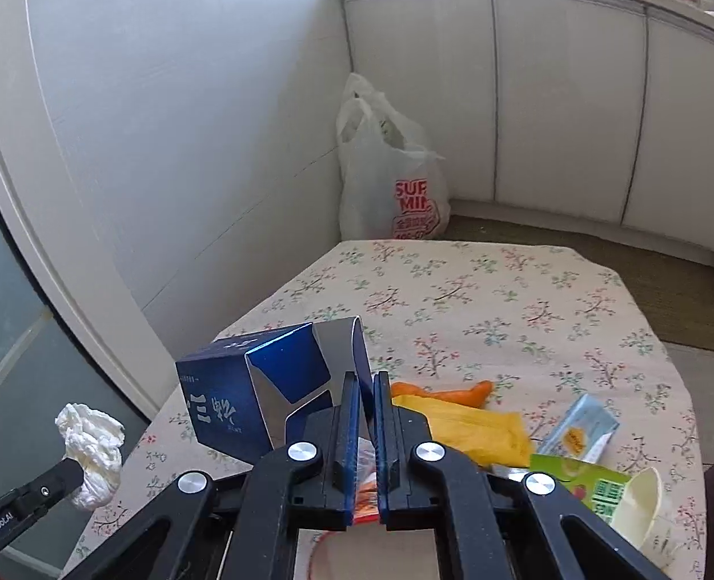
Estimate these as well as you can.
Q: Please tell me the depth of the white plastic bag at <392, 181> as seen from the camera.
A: 84.0 cm.
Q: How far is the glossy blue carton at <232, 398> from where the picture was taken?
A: 12.9 cm.
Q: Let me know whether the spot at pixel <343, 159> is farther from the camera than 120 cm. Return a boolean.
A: False
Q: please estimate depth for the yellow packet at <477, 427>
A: 26.6 cm.
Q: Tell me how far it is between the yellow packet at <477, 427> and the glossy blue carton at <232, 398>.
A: 21.5 cm.
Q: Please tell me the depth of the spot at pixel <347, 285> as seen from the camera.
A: 50.5 cm.
